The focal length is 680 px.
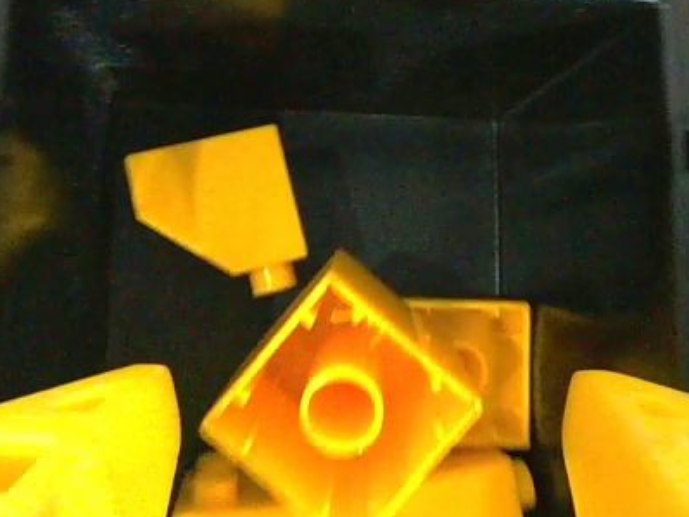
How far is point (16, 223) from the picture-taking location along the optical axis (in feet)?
0.351

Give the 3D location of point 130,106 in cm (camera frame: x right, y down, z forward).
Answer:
(-5.3, -3.8, 16.6)

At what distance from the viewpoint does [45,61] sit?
11.4 centimetres

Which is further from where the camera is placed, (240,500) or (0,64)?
(240,500)

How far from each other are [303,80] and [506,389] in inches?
3.25

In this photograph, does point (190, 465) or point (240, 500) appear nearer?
point (240, 500)

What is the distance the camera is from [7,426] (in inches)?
3.02

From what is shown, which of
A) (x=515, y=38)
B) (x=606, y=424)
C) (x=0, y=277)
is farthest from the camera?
(x=515, y=38)

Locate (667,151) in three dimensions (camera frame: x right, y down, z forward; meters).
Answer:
(0.052, -0.017, 0.105)

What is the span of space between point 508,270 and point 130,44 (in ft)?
0.334

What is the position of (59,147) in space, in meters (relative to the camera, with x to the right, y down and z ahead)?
(-0.053, -0.021, 0.126)

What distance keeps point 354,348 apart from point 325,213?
0.206 feet

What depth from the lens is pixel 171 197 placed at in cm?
14.6

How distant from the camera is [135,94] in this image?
0.521 feet

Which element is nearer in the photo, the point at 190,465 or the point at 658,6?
the point at 658,6

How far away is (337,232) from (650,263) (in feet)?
0.268

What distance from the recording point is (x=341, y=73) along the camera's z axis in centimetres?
14.5

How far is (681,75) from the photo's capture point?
105 mm

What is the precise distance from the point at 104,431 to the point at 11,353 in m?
0.042

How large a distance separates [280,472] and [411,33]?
0.080 meters

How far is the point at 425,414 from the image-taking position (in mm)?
112

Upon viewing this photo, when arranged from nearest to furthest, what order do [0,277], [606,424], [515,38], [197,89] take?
[606,424], [0,277], [515,38], [197,89]

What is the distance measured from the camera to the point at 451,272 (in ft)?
0.576
